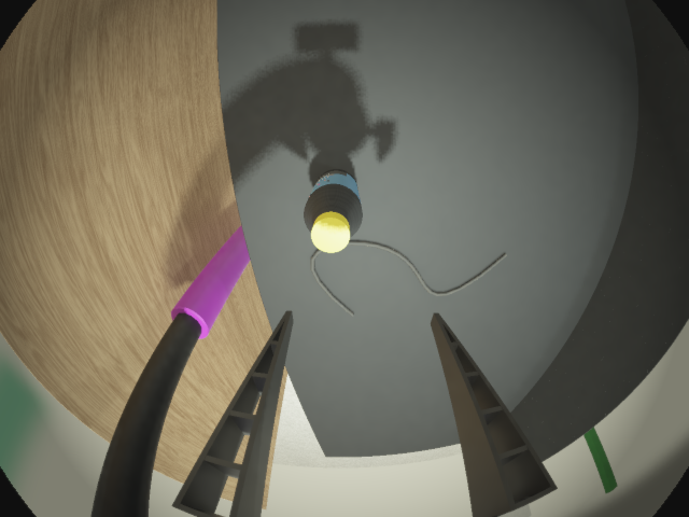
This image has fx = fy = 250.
When the bottle @ 333,205 and the point at 146,220 are compared by camera distance, the farther is the point at 146,220.
The point at 113,241 appears at a camera distance of 306 mm.
The range from the camera to the point at 422,136 is 279 mm.
